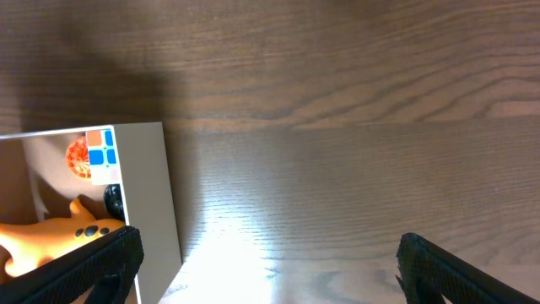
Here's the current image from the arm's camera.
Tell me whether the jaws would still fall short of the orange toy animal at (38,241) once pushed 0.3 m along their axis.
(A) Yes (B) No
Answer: B
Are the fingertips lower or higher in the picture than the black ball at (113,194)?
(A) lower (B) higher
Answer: A
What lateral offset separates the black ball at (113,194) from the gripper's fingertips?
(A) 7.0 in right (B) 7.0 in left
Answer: B
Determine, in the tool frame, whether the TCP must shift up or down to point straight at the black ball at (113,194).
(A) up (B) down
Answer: B
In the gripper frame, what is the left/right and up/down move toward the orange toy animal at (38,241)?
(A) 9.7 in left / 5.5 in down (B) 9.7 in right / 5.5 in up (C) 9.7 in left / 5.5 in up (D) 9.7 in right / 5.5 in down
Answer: A
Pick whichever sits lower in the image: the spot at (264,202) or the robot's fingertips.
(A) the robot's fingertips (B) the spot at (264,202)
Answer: A
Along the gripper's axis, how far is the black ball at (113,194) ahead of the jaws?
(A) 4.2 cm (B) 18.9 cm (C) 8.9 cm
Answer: B
